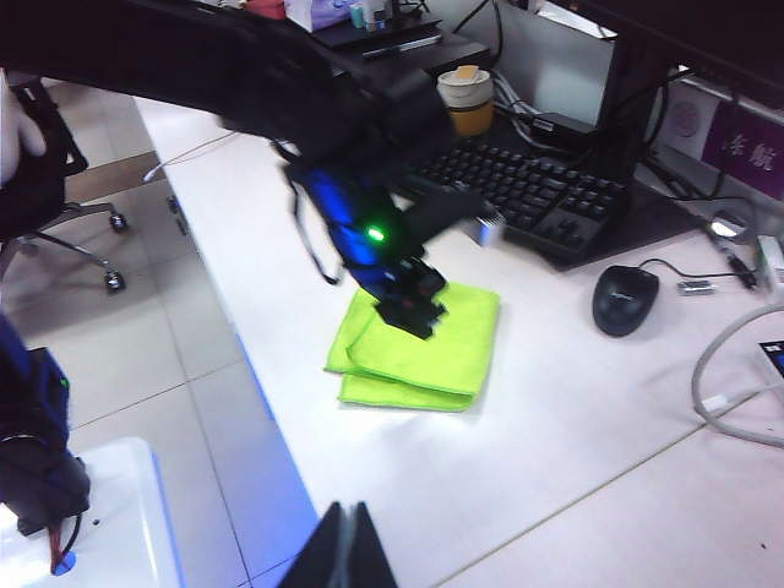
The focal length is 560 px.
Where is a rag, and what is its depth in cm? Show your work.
Position in the image: (417, 349)
Edge pixels: (334, 338), (493, 350)
Apparent size = sqrt((493 - 334)**2 + (350 - 338)**2) = 159 px
True size ~ 17.2 cm
Depth = focal length * true size / apparent size = 560 * 17.2 / 159 = 60.6 cm
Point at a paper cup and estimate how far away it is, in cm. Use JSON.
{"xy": [466, 99], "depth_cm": 82.4}
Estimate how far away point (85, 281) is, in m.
1.982
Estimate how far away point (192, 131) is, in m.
1.048
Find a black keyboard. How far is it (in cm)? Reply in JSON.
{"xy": [533, 189], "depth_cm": 73.4}
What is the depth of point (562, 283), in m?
0.667
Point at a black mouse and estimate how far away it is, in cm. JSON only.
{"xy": [625, 298], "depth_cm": 59.1}
